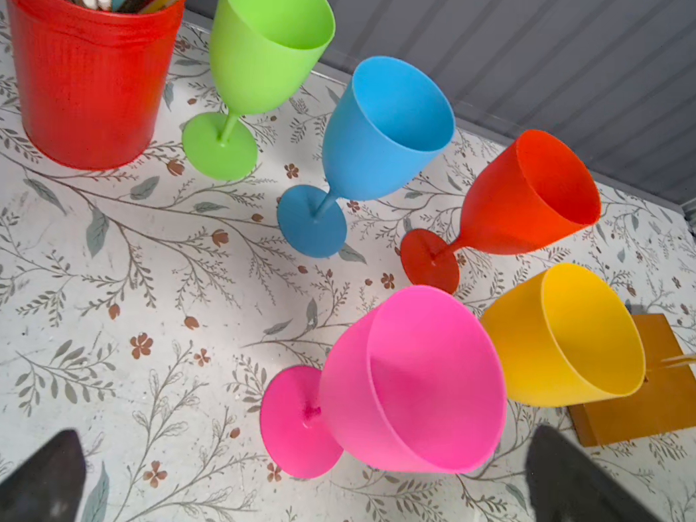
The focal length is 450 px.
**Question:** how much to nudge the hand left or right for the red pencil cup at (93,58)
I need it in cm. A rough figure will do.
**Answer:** 13 centimetres to the left

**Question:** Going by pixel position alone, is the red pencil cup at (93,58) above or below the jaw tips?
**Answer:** above

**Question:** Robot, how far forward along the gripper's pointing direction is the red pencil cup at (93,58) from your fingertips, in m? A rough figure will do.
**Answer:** 0.23 metres

